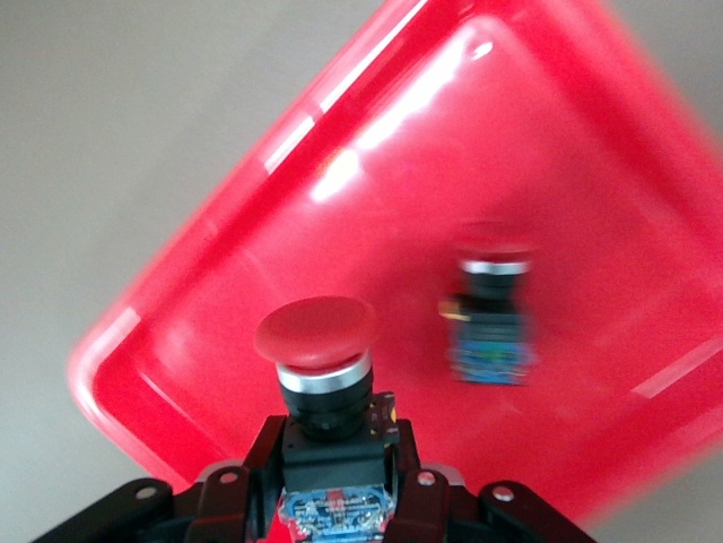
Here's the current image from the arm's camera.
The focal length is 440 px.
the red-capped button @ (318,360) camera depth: 5 inches
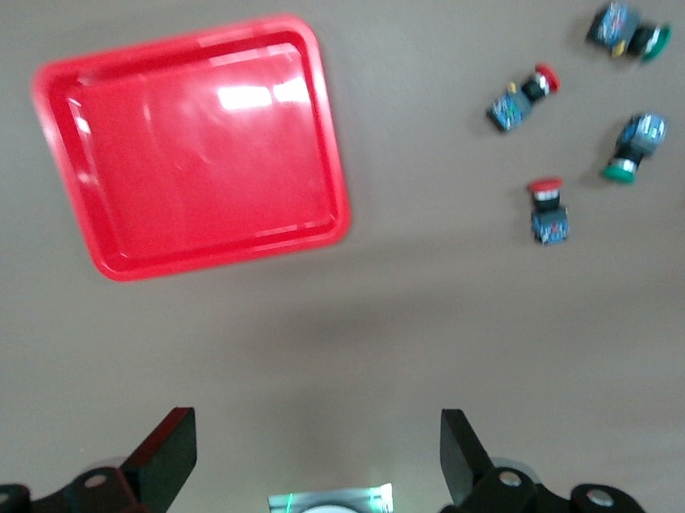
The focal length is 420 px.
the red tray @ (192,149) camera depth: 20 inches
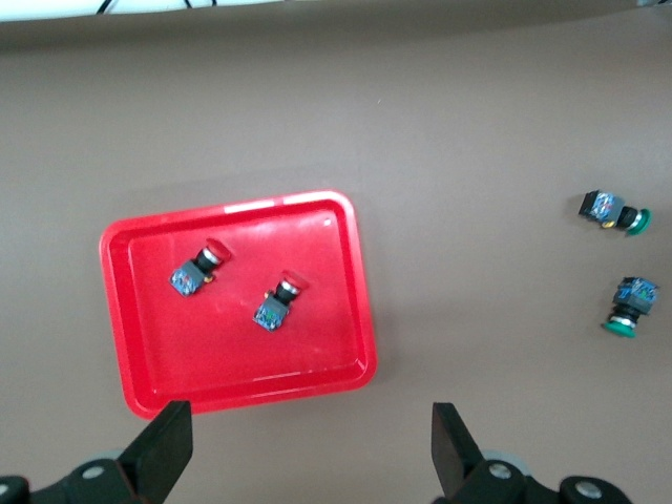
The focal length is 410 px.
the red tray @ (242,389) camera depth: 22 inches
